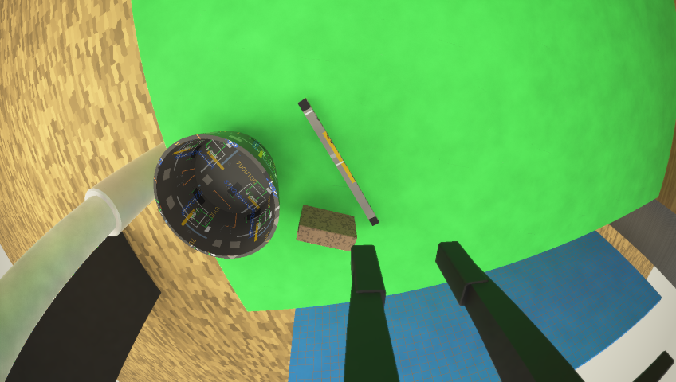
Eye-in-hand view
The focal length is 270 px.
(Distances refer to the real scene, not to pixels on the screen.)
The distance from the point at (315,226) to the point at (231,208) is 117 mm.
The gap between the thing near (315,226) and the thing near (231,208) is 28 mm.
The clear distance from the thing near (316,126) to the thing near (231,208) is 56 mm.
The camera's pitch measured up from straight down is 26 degrees.
